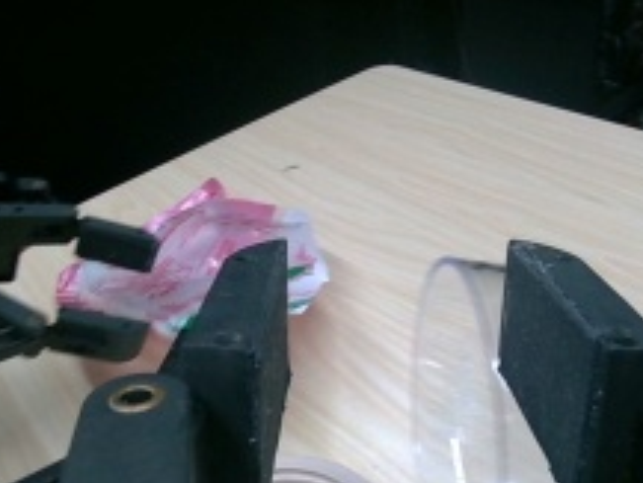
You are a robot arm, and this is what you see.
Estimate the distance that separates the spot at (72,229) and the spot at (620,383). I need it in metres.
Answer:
0.306
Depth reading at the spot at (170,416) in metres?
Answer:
0.065
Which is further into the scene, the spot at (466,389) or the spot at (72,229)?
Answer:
spot at (72,229)
